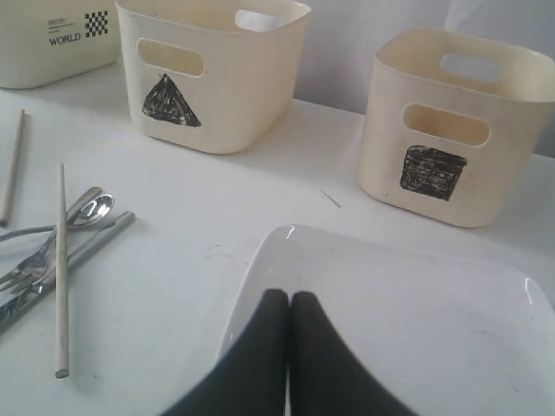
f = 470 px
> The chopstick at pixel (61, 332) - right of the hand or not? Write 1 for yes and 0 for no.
0
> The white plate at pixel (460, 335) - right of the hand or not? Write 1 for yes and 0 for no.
1
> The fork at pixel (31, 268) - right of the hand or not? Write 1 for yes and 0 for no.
0
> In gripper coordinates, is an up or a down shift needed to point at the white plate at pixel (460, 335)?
down
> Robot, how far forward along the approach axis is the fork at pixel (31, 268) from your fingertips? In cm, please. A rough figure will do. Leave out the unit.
22
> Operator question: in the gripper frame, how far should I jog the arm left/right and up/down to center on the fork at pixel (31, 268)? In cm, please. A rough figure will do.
left by 19, down by 11
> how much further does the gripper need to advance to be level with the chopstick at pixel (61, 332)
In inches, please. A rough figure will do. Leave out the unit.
6
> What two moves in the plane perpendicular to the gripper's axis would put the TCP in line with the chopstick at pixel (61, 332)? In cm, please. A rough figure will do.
left by 15, down by 12
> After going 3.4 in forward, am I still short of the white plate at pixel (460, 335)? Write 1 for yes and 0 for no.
1
